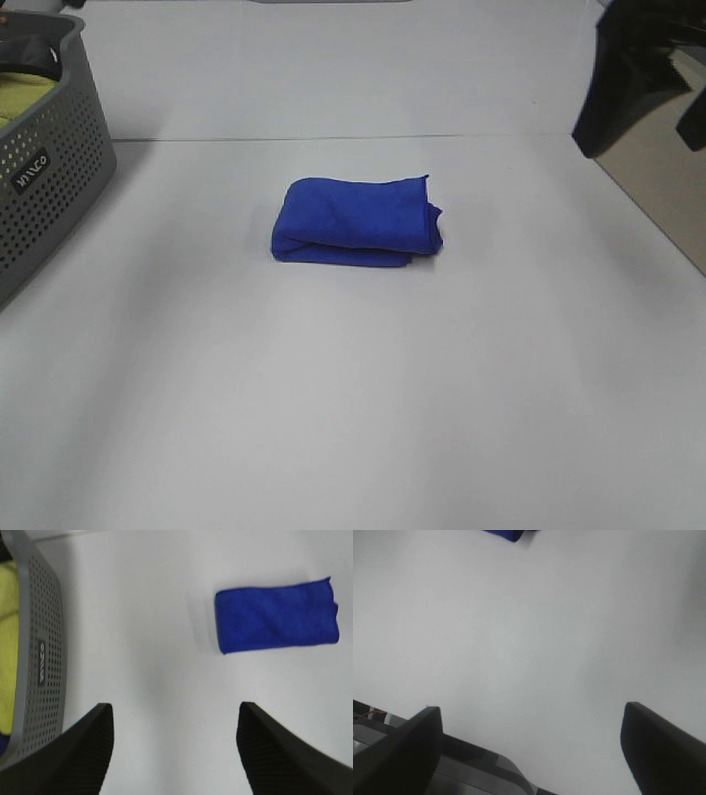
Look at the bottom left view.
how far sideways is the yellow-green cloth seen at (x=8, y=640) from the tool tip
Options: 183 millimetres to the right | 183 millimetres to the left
183 millimetres to the left
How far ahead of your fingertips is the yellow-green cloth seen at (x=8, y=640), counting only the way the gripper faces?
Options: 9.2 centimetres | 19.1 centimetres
19.1 centimetres
